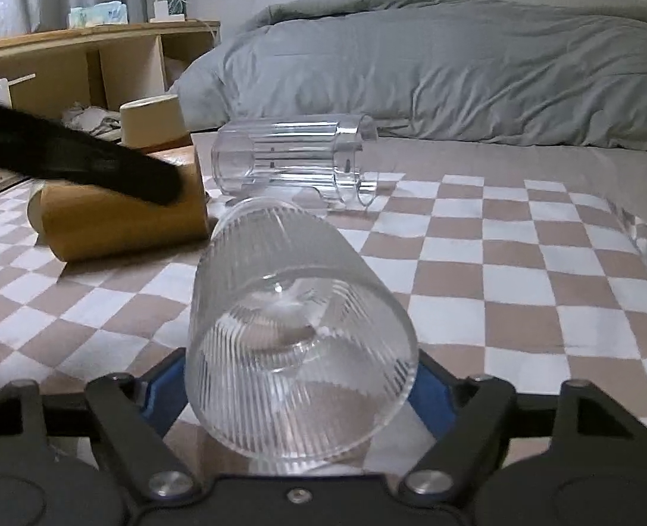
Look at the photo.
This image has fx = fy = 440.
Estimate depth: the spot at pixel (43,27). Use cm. 98.8 cm
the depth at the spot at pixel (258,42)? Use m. 1.050 m
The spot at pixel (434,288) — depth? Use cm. 23.8 cm
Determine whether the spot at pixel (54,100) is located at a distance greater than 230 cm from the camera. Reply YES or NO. NO
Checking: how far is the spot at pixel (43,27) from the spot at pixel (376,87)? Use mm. 1001 mm
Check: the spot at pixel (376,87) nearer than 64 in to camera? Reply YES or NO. YES
